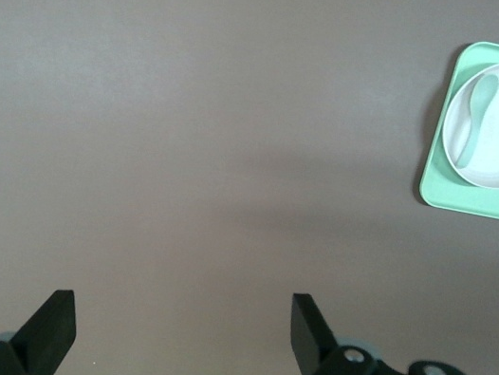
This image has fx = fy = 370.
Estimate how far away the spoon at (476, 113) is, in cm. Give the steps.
Actual span: about 15.2 cm
Edges: (456, 166), (491, 74)
Span in pixels = sqrt((491 - 456)^2 + (166 - 74)^2) = 98 px
Distance from the camera = focal length * actual span / span in pixels = 370 * 15.2 / 98 = 57.4 cm
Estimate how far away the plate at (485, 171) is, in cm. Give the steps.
Actual span: about 17.4 cm
Edges: (474, 75), (474, 184)
Span in pixels = 184 - 75 = 109 px
Distance from the camera = focal length * actual span / span in pixels = 370 * 17.4 / 109 = 59.1 cm
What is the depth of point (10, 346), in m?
0.108
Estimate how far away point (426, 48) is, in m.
0.573
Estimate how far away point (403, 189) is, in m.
0.609
